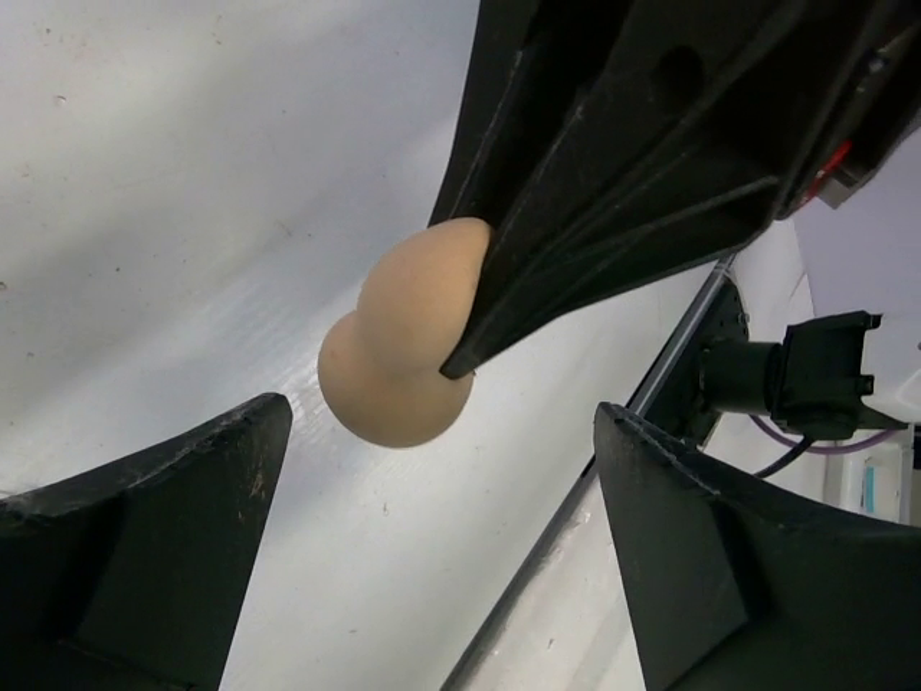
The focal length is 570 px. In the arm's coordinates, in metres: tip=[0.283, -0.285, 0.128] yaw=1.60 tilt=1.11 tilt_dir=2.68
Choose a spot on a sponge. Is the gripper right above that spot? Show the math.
Sponge: at (396, 360)
Spot straight below the gripper: (256, 396)
Offset right in the image ≈ -0.032 m, after correcting for the viewing angle (in raw pixels, the point is right of the landing spot)
Offset up in the image ≈ 0.013 m
Image right, in the arm's axes = (cos(yaw), sin(yaw)) = (cos(1.60), sin(1.60)) = (-0.029, 1.000)
Image up, in the arm's axes = (-sin(yaw), cos(yaw)) = (-1.000, -0.029)
Move = offset right × image right + offset up × image up = -0.032 × (-0.029, 1.000) + 0.013 × (-1.000, -0.029) = (-0.012, -0.032) m
New position = tip + move = (0.283, -0.285) + (-0.012, -0.032) = (0.271, -0.317) m
Distance to move = √((-0.012)² + (-0.032)²) = 0.034 m
Lined up (within 0.02 m)? 0.034 ≥ 0.02, so no
